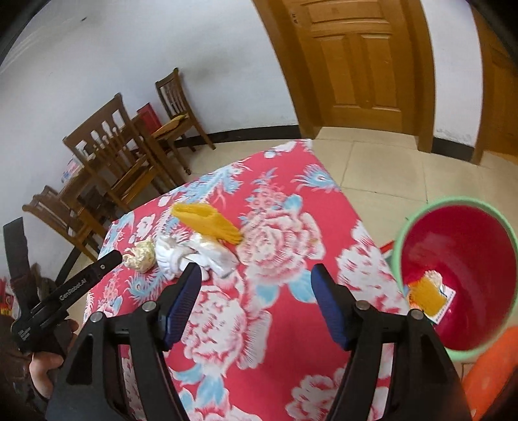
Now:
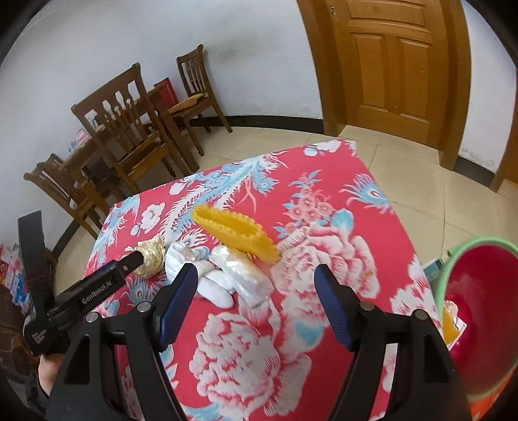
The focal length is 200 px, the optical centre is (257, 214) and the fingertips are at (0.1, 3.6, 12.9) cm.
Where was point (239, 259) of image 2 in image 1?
[210, 241]
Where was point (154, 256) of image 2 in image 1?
[148, 252]
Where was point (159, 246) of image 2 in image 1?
[151, 245]
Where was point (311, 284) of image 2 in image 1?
[267, 254]
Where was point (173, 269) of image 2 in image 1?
[160, 254]
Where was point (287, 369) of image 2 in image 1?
[252, 324]
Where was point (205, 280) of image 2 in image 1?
[185, 260]
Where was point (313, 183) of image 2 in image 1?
[270, 179]
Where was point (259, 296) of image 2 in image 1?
[227, 268]
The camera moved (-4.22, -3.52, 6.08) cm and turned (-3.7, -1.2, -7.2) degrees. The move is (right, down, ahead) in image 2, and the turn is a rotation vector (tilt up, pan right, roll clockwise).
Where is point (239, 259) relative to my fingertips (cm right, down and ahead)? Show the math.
Same point in image 1: (210, 241)
Lens distortion: small
Without the rotation = (210, 241) rotated by (3.7, 1.2, 7.2) degrees = (212, 222)
Disparity in y = 222 - 259 = -37 px
Pixels from centre = 222 - 214 = 8 px
Depth = (focal length * move down - pixels from centre * move ahead) / disparity = (200 * (-3.52) - 8 * 6.08) / (-37) = (-704 - 48.64) / (-37) = -752.64 / (-37) = 20.3 cm
Right of the camera = (x - centre x) * depth / focal length = (239 - 257) * 20.3 / 200 = -1.8 cm
Down from the camera = (y - centre y) * depth / focal length = (259 - 214) * 20.3 / 200 = 4.6 cm
From the fingertips = (right, down, depth) - fingertips = (-1.8, 4.6, 20.3) - (0.1, 3.6, 12.9) = (-1.9, 1.0, 7.4) cm
Between the fingers? no
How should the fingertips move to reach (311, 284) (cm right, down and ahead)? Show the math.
Same point in image 1: (267, 254)
Lens distortion: too large to triangulate
Depth ≈ 18.8 cm
Right of the camera ≈ 5.5 cm
Down from the camera ≈ 7.1 cm
From the fingertips = (right, down, depth) - fingertips = (5.5, 7.1, 18.8) - (0.1, 3.6, 12.9) = (5.4, 3.5, 5.9) cm
Between the fingers? no
